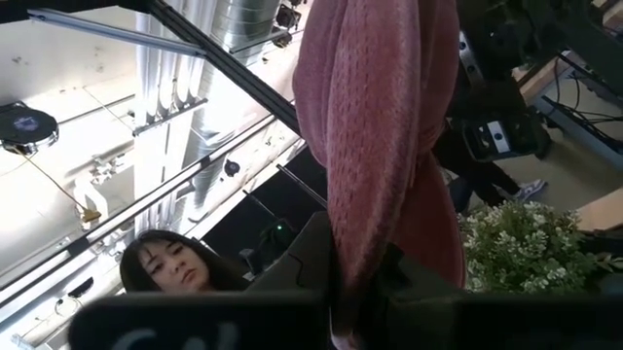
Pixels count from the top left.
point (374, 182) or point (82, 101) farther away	Point (82, 101)
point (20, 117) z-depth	1.60 m
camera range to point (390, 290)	0.06 m
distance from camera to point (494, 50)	0.25 m
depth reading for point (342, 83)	0.08 m
